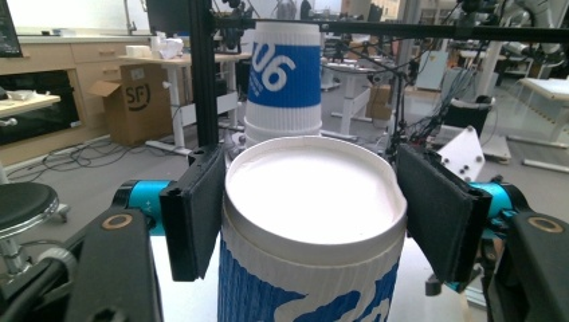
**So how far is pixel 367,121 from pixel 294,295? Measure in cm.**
approx. 353 centimetres

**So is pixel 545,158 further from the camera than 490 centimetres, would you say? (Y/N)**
N

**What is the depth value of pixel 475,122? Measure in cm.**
approx. 253 centimetres

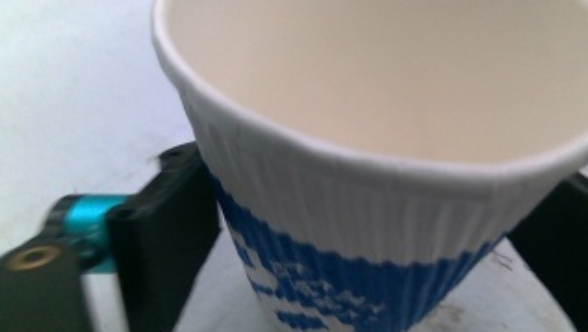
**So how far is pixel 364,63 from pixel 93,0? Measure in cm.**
approx. 24 centimetres

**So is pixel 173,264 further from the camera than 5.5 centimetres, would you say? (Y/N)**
Y

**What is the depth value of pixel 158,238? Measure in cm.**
approx. 7 centimetres

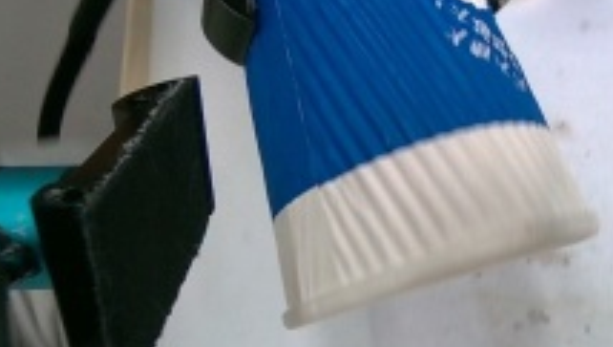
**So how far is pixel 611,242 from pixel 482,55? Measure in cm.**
approx. 19 centimetres

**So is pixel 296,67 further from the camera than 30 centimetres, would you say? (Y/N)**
N

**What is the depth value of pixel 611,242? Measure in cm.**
approx. 27 centimetres

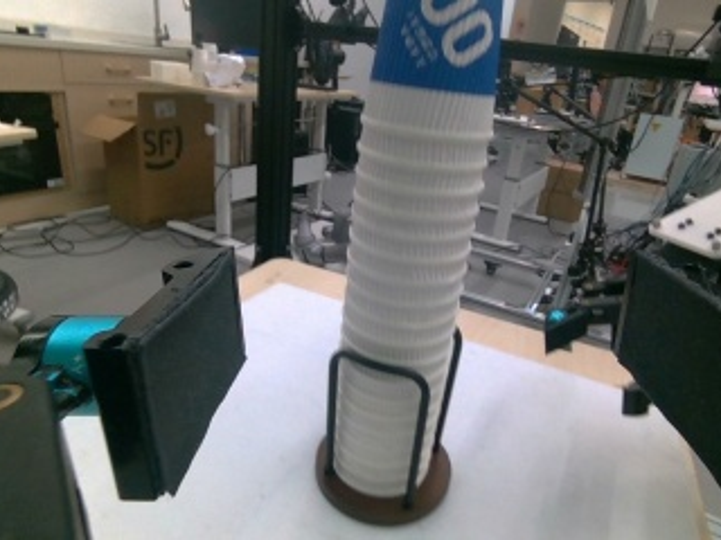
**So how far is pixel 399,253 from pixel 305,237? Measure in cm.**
approx. 207 centimetres

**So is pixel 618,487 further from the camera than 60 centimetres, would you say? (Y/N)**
N

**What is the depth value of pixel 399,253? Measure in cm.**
approx. 28 centimetres

